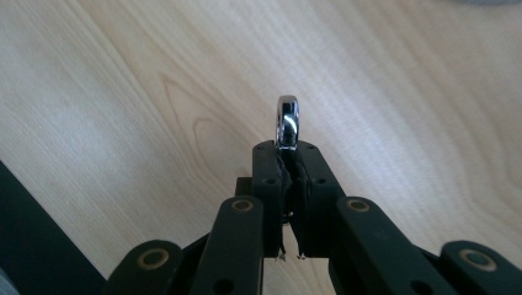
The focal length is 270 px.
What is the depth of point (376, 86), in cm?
15.4
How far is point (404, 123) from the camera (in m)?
0.156
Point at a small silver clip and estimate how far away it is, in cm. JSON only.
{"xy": [287, 130], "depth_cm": 9.8}
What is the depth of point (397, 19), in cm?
15.2
